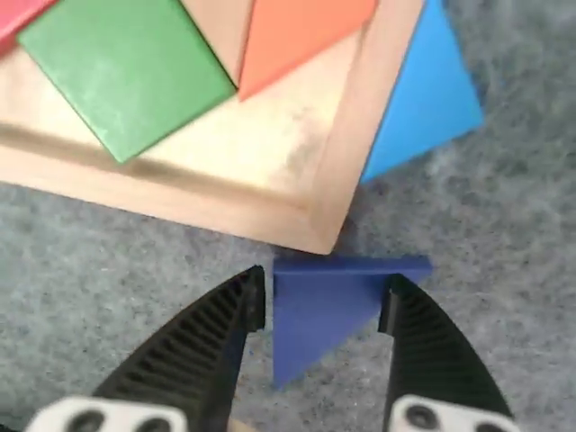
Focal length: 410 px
Input: Distance, the surface at (31,373) to the surface at (103,254) in m? Reply in plain English.
Output: Straight-line distance, the surface at (31,373) to the surface at (103,254): 0.070 m.
Input: Estimate how far from the lens the surface at (103,254) is. Answer in m. Answer in a sentence.
Output: The surface at (103,254) appears at a camera distance of 0.131 m.
Input: How far away from the viewer does the surface at (313,273) sit in m? Answer in a sentence.
Output: The picture puts the surface at (313,273) at a depth of 0.123 m.
Input: Find the depth of the surface at (23,151). Answer in m. Answer in a sentence.
Output: The picture puts the surface at (23,151) at a depth of 0.109 m.
Input: Depth estimate for the surface at (294,146), please. Answer in m. Answer in a sentence.
Output: From the lens, the surface at (294,146) is about 0.110 m away.
Input: Find the depth of the surface at (63,32). Answer in m. Answer in a sentence.
Output: Judging by eye, the surface at (63,32) is 0.094 m from the camera.
Input: Find the distance between the surface at (220,247) and the camera. Answer in m. Answer in a sentence.
Output: The picture puts the surface at (220,247) at a depth of 0.128 m.
Input: Distance of the surface at (23,151) relative to the surface at (313,273) in m? Answer in a sentence.
Output: The real-world distance between the surface at (313,273) and the surface at (23,151) is approximately 0.086 m.
